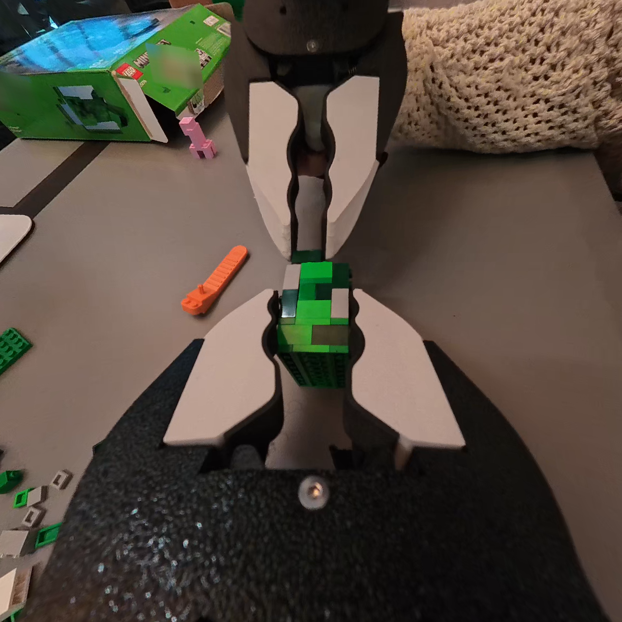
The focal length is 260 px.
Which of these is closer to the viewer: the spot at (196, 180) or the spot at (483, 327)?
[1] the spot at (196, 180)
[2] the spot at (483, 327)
2
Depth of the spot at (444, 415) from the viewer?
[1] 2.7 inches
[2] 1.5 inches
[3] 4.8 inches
1
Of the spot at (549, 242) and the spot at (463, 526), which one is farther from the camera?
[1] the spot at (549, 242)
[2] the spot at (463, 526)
1
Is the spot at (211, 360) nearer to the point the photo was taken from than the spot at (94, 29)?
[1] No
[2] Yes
2
